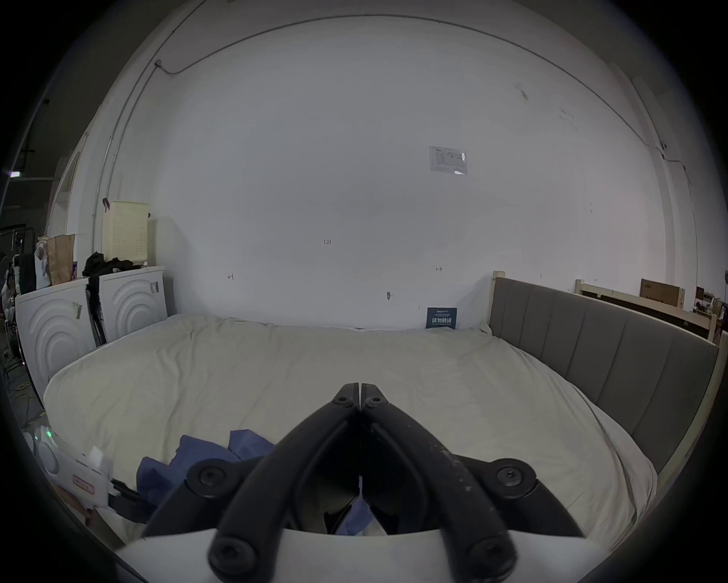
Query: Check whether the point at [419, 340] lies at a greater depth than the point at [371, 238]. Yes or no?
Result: No.
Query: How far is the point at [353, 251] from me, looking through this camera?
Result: 113.5 cm or so.
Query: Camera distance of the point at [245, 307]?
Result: Approximately 121.2 cm.
